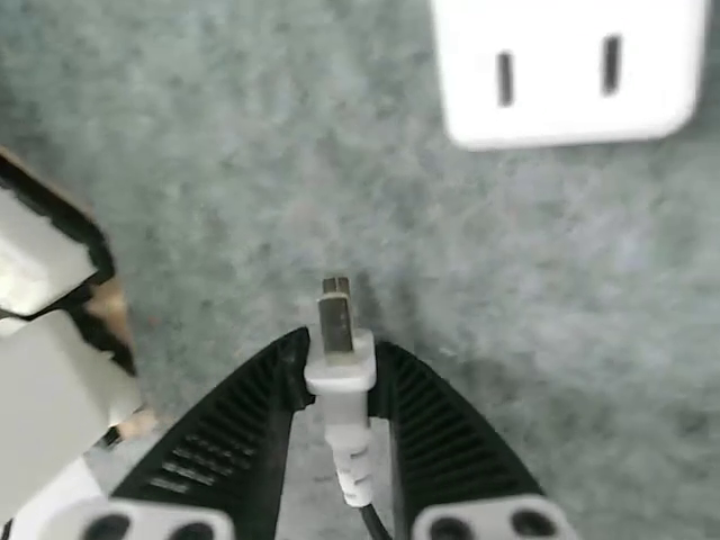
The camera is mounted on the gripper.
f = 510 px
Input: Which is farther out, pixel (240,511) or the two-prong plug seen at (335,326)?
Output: the two-prong plug seen at (335,326)
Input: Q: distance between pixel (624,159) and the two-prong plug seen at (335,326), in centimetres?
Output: approx. 6.5 centimetres
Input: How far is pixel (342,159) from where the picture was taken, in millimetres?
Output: approx. 111 millimetres
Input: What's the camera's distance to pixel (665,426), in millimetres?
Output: approx. 111 millimetres
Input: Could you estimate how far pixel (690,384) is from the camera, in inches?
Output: approx. 4.1 inches
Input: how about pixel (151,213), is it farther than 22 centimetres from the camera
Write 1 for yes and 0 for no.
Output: 0
